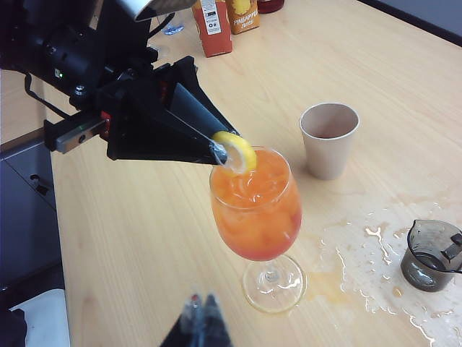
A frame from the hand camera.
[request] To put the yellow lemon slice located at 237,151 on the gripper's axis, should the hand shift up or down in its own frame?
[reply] down
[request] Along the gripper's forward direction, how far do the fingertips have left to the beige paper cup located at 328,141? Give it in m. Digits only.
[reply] 0.315
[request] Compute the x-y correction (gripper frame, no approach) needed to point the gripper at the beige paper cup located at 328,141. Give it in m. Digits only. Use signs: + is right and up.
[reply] [+0.121, -0.102]
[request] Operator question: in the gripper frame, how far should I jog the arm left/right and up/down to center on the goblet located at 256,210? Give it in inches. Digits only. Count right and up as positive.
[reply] [+0.9, -2.6]
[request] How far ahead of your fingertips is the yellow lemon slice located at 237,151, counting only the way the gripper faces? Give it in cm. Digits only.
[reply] 17.1
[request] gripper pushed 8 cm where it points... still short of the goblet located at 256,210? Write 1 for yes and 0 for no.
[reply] 1
